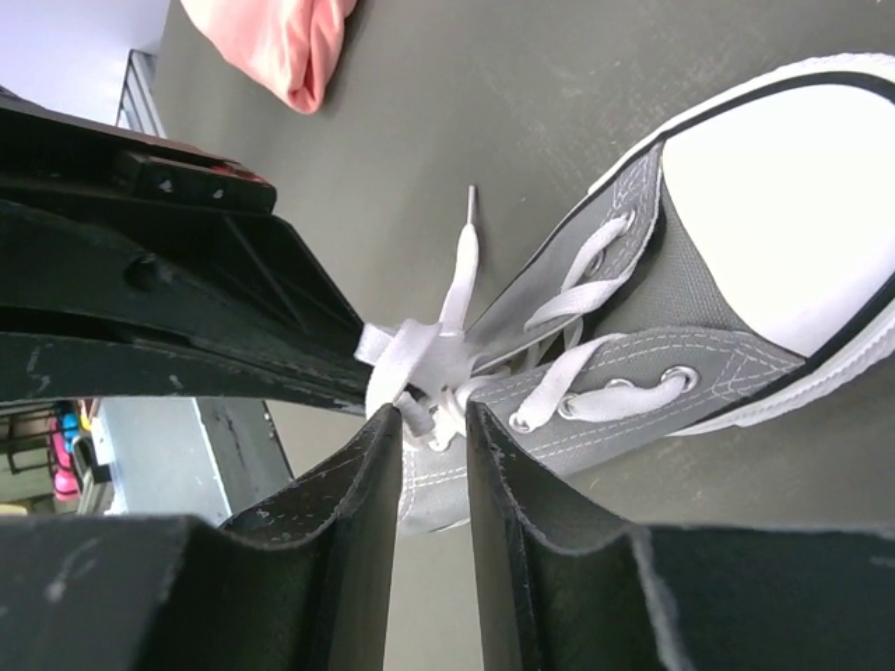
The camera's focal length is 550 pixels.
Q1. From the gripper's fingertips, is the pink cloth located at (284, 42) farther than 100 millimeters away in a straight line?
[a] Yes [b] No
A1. [a] Yes

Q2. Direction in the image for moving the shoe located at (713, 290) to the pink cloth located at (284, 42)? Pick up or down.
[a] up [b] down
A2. [a] up

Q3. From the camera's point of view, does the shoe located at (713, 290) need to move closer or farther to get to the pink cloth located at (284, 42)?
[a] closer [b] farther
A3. [b] farther

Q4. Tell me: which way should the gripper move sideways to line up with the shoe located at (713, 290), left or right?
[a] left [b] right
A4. [b] right

